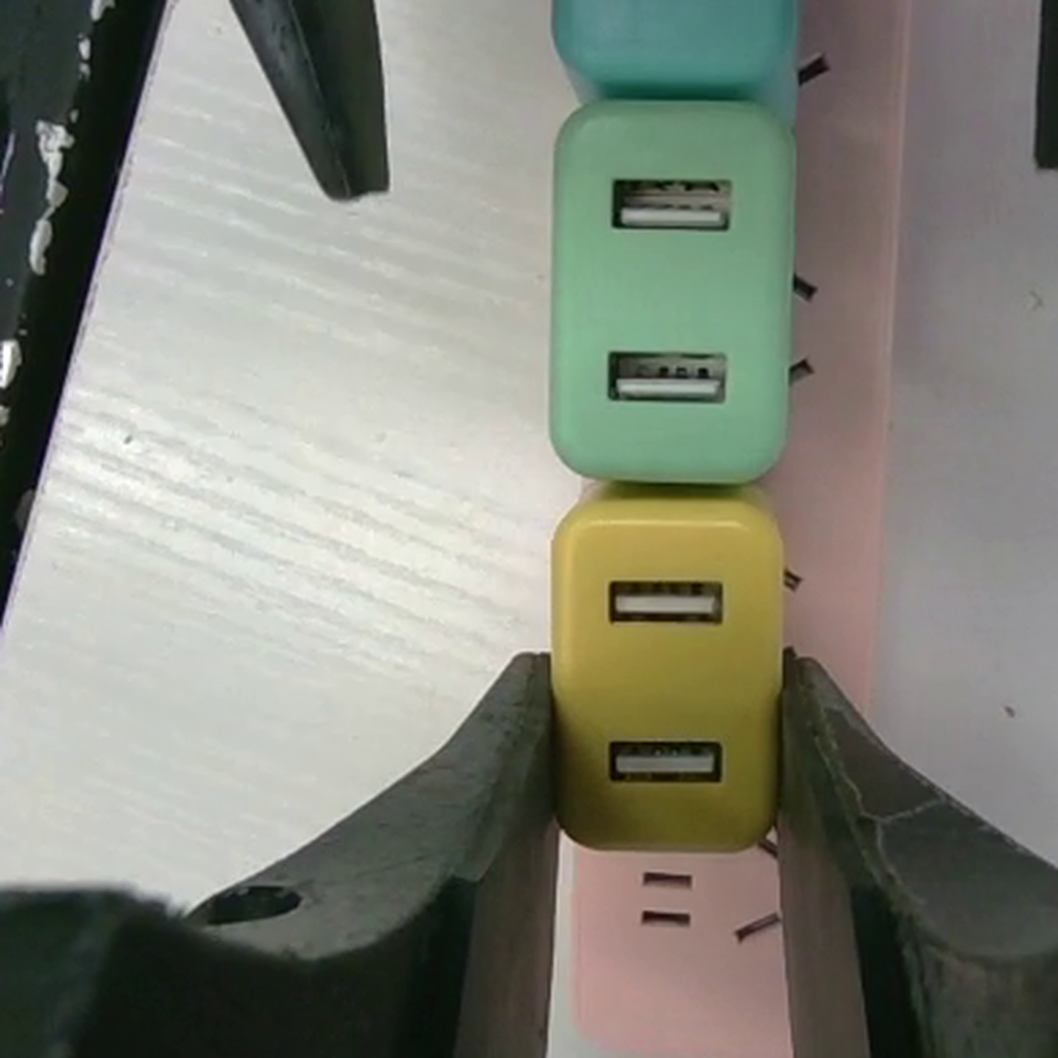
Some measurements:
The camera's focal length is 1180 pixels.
Question: If someone viewed this photo upside down, would the pink strip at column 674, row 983 look lower than the yellow plug at column 666, row 554 to them?
Answer: No

Question: Does the yellow plug at column 666, row 554 miss out on being the more distant of it and the pink strip from the lens?
Answer: Yes

Question: Suppose a radar at the camera lens pinged once. Would the echo off the pink strip arrive after the echo off the yellow plug at column 666, row 554?
Answer: Yes

Question: Suppose the picture is drawn on a screen starting at its top row. Which shows up first, the teal plug at column 674, row 164 or the pink strip?
Answer: The teal plug

Question: If the photo is trimmed a little at a time from the top, which of the teal plug at column 674, row 164 or the yellow plug at column 666, row 554 gets cut off first?
Answer: The teal plug

